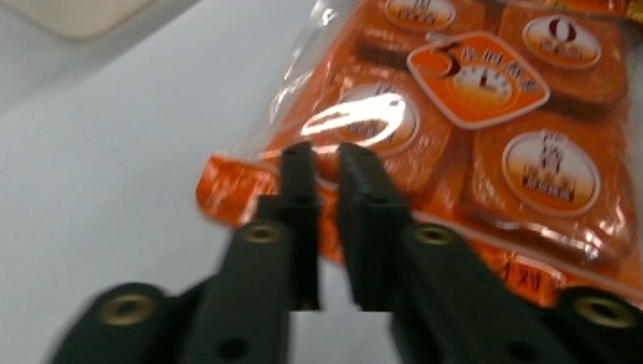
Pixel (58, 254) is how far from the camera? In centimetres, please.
I'd estimate 15 centimetres.
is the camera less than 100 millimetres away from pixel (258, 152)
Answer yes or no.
no
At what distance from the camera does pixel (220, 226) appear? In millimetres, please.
Roughly 158 millimetres.
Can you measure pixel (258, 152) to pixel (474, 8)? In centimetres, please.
They're about 13 centimetres apart.
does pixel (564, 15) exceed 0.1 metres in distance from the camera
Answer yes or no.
yes
